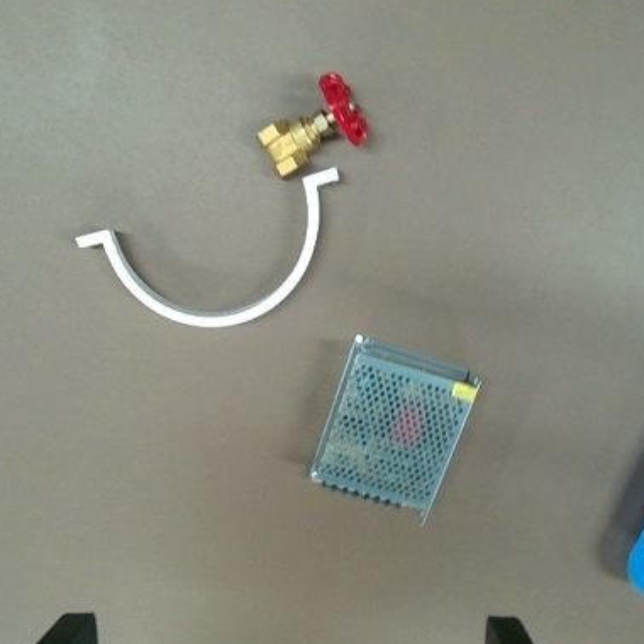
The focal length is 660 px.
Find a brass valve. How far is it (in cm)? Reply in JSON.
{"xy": [287, 141], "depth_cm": 46.2}
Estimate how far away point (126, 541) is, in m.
0.584
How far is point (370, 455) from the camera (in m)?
0.524
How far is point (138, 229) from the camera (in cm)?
50.0
